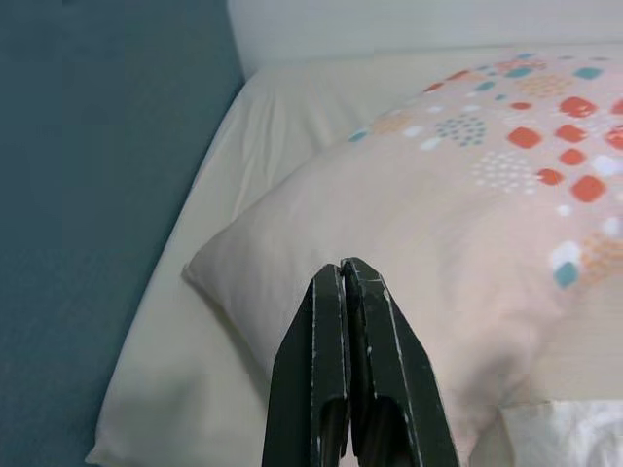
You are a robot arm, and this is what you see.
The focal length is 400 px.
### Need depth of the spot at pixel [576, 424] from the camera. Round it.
Looks like 0.27 metres.

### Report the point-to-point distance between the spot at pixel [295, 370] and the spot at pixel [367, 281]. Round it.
Roughly 0.03 metres in a straight line.

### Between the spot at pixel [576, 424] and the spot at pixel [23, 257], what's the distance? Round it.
Estimated: 0.41 metres.

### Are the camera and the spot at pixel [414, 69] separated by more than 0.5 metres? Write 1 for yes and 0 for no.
1

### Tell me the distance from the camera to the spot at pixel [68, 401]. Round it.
About 0.35 metres.

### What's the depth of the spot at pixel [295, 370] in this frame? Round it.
I'd say 0.07 metres.

